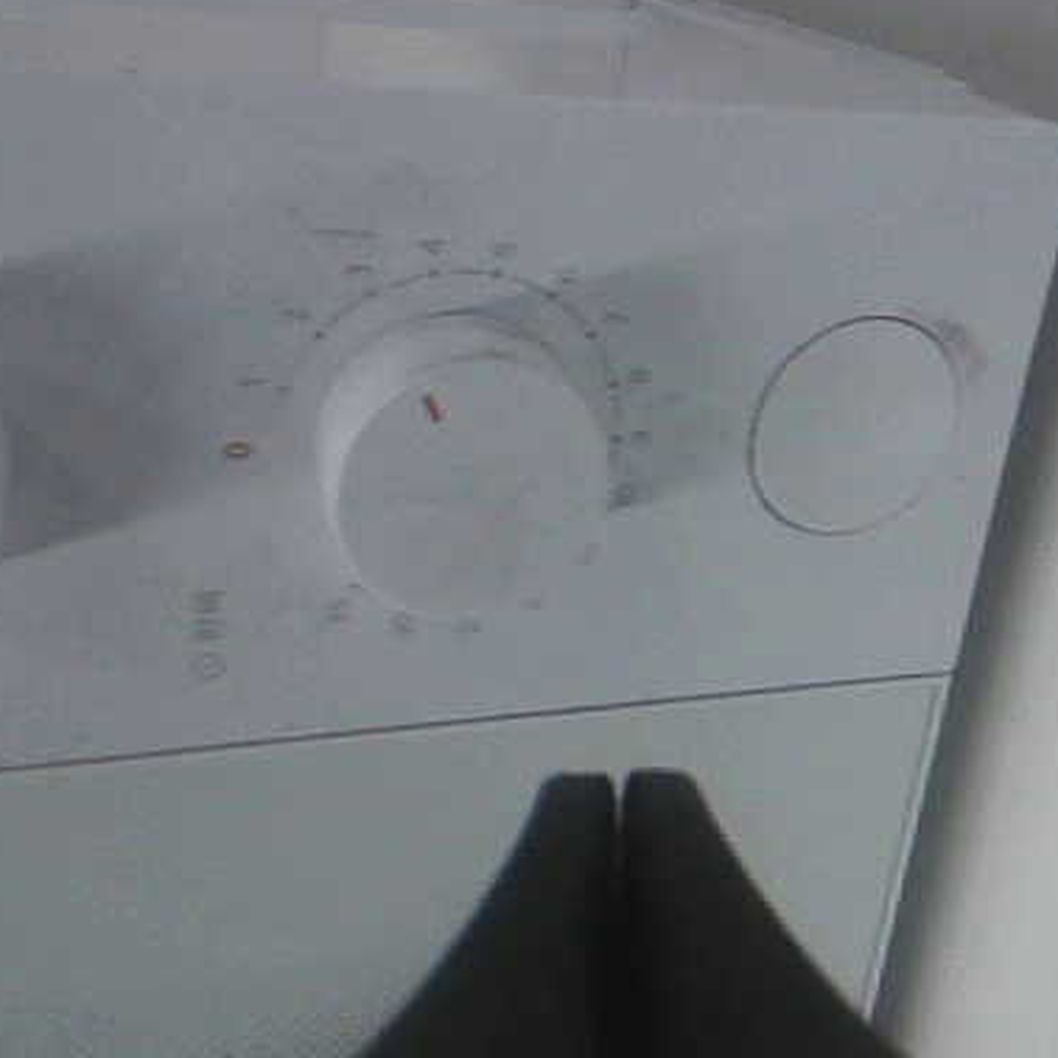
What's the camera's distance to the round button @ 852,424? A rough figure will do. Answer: 21 cm from the camera.
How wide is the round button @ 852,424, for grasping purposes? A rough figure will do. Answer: Something like 3 cm.
